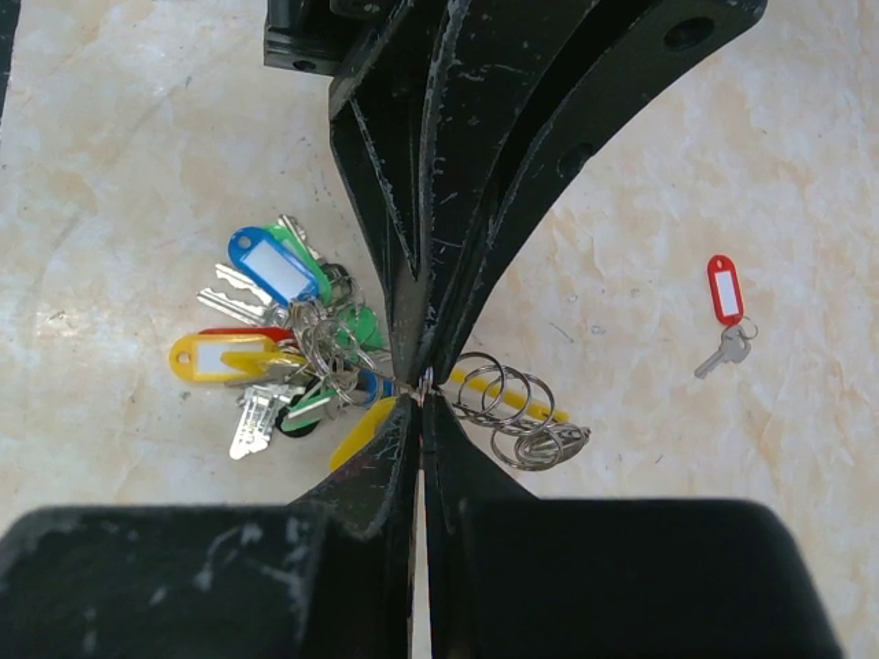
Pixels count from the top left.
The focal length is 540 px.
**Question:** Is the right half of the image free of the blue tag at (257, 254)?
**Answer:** yes

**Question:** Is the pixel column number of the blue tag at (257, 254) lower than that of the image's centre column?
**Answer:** yes

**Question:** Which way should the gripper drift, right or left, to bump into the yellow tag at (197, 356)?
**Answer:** left

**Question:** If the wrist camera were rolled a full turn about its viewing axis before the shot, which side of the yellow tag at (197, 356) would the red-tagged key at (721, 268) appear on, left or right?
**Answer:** right

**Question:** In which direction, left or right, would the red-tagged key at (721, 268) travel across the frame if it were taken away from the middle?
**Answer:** right

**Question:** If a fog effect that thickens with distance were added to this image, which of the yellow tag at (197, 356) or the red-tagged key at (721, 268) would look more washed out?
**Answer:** the red-tagged key

